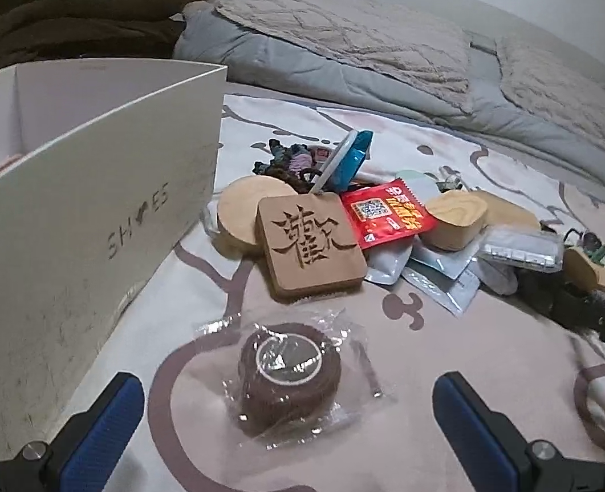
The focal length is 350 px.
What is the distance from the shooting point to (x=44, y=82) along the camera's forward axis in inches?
10.04

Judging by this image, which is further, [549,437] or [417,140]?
[417,140]

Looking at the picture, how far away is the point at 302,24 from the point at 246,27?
0.137 m

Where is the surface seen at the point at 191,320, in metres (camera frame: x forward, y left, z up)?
(0.189, 0.063, -0.042)

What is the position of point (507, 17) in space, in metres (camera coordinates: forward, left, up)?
(0.878, -0.720, 0.813)

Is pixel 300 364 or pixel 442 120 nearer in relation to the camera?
pixel 300 364

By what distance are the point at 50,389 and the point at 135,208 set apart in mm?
100

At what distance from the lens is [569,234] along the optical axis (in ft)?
0.988

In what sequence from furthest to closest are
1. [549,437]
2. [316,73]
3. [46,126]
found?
[316,73] → [46,126] → [549,437]

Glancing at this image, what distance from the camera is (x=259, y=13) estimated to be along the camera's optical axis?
73.8 centimetres

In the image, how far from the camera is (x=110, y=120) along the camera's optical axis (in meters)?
0.122

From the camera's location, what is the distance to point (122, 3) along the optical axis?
54.5 centimetres

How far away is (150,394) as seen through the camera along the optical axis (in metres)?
0.144

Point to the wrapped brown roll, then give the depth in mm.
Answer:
(290, 383), 137 mm

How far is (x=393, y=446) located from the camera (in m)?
0.139

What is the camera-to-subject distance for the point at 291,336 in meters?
0.157

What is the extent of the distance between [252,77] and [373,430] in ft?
2.661

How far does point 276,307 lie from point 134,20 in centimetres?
75.3
